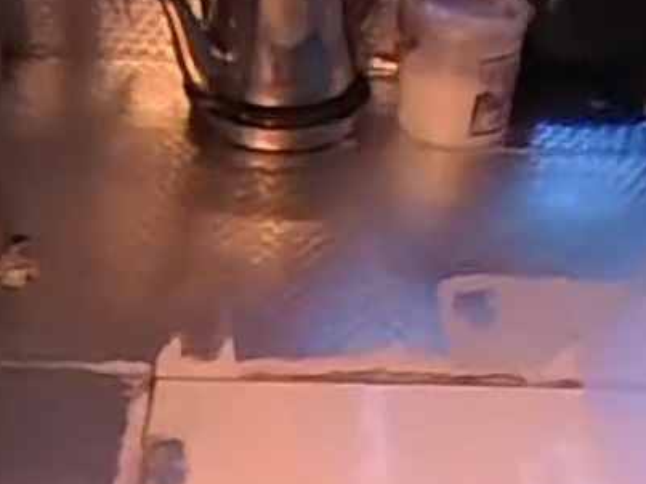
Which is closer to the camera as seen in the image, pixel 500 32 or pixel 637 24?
pixel 500 32

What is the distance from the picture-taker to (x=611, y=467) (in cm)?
56.4

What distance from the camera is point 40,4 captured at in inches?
33.46

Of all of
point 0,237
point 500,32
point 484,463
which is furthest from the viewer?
point 500,32

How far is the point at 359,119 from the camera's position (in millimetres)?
772

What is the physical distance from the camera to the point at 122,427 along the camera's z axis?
571mm

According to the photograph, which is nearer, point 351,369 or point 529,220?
point 351,369

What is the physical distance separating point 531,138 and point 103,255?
320mm

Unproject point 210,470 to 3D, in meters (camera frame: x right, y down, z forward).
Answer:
(-0.052, 0.106, 0.541)

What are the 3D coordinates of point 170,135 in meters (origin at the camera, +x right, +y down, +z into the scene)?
(-0.103, -0.072, 0.792)

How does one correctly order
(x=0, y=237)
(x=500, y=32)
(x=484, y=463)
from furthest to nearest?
(x=500, y=32) > (x=0, y=237) > (x=484, y=463)

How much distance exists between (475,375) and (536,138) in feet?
0.860

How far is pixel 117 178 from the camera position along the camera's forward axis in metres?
0.728

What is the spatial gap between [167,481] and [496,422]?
0.543 feet

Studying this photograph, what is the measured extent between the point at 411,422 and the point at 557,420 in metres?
0.076

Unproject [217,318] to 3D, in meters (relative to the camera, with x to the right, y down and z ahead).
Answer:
(-0.060, 0.043, 0.659)

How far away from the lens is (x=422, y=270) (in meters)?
0.804

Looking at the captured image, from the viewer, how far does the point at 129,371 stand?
0.584 meters

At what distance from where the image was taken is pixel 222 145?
0.763 meters

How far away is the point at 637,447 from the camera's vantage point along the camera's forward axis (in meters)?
0.573

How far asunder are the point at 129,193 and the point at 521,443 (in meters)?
0.295

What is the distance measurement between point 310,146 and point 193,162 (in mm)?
80
